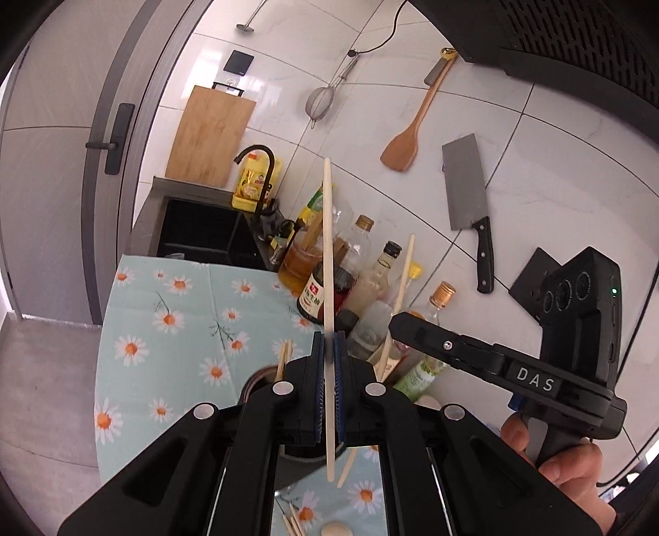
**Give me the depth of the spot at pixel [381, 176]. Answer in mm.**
578mm

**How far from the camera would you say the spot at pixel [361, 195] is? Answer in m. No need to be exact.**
0.63m

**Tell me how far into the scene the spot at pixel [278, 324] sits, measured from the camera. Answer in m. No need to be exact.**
0.52m

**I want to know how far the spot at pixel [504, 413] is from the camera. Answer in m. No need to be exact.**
0.30m

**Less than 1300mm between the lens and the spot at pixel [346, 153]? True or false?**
true

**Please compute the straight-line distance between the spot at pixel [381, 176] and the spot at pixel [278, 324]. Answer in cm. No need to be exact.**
42cm

